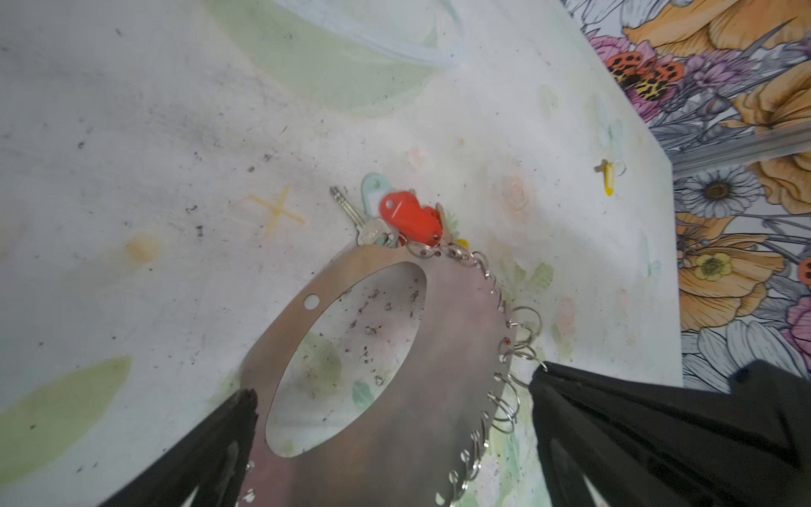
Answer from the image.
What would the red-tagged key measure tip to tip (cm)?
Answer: About 5.4 centimeters
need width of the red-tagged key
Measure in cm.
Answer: About 2.5 centimeters
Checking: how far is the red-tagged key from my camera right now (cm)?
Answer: About 21.3 centimeters
